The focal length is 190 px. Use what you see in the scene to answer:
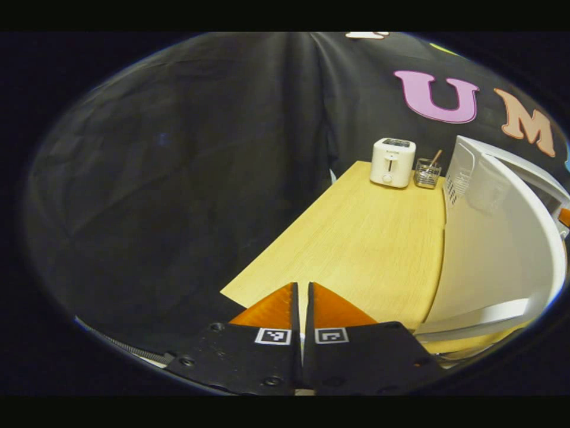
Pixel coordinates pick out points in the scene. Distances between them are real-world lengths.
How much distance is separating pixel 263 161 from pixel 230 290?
1.256ft

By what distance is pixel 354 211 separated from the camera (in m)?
0.431

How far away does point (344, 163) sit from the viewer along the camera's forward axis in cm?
76.0

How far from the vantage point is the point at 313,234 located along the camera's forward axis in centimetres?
38.4

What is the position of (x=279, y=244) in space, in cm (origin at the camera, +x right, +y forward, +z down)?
(-1.1, 37.1, 6.9)

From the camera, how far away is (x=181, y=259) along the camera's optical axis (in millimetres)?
417

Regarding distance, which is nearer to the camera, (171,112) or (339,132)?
(171,112)

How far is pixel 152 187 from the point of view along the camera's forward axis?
12.49 inches

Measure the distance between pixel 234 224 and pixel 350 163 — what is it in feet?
1.814

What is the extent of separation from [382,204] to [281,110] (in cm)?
41.7

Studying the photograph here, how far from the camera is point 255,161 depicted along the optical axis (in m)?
0.493

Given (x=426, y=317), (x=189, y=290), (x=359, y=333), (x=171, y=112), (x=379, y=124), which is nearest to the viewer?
(x=359, y=333)

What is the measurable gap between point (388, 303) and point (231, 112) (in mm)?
544

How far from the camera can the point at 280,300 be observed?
0.112 m

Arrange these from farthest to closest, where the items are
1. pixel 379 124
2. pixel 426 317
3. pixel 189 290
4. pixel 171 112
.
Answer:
pixel 379 124 > pixel 189 290 > pixel 171 112 > pixel 426 317

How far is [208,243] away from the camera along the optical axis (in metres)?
0.467

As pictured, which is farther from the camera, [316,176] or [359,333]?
[316,176]

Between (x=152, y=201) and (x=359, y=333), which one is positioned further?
(x=152, y=201)

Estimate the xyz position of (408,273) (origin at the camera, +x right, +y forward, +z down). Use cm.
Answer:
(21.2, 26.2, 11.8)

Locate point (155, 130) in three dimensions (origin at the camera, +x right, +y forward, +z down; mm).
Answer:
(-264, 278, -187)

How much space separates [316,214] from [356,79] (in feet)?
2.077

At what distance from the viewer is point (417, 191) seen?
0.479 meters

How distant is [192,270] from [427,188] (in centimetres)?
75.9
